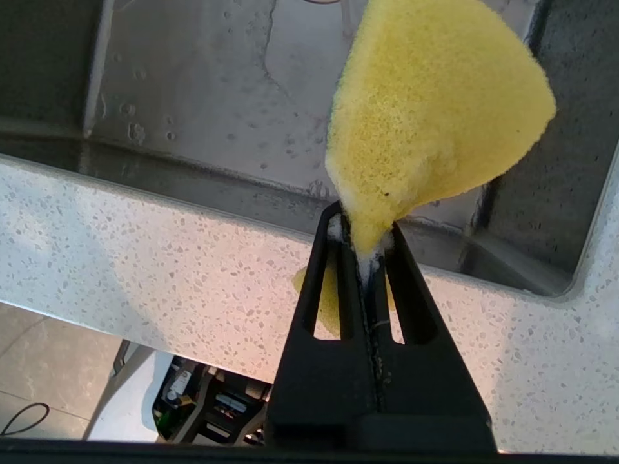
Find the depth of pixel x=571, y=280.
A. 53.6 cm
B. 25.8 cm
Answer:
B.
Camera-to-pixel x=137, y=232 range?
A. 4.9 cm
B. 28.3 cm
C. 15.7 cm
D. 8.7 cm
Answer:
B.
How far is pixel x=264, y=357 from where the picture was taken?
A. 49.4 cm
B. 28.3 cm
Answer:
B.
Check whether the distance from the camera to pixel x=584, y=237 is below 16 cm.
A. Yes
B. No
Answer:
B.
what depth is pixel x=294, y=38 at
A. 47.1 cm
B. 25.5 cm
Answer:
A.
